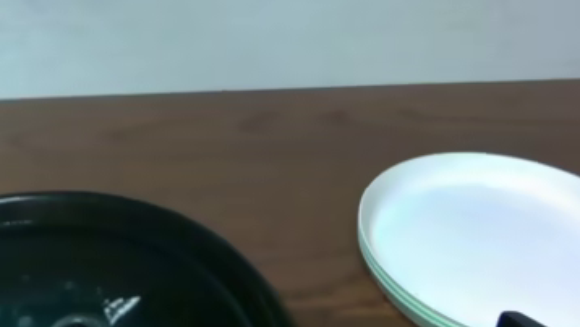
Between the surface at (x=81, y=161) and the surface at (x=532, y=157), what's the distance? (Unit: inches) Close to 16.1 inches.
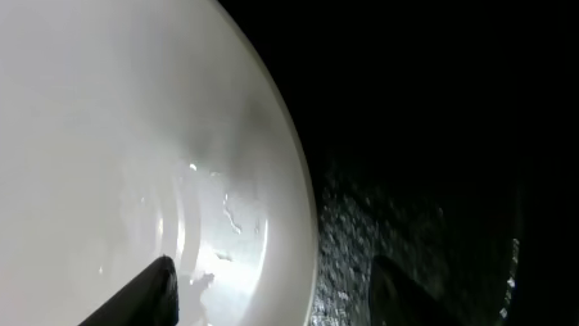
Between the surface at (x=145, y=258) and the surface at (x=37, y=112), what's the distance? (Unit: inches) Close to 2.1 inches.
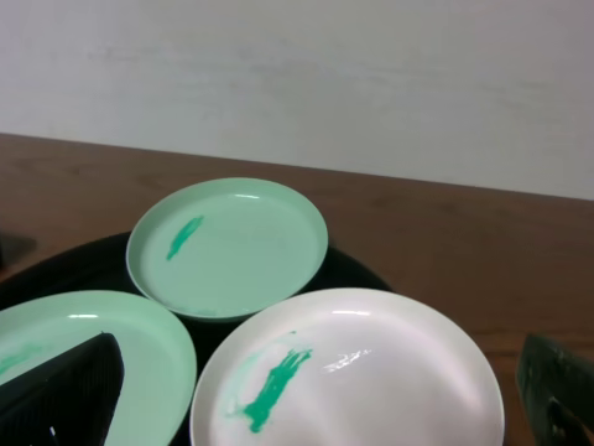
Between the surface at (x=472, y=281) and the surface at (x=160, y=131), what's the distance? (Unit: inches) Close to 19.7 inches.
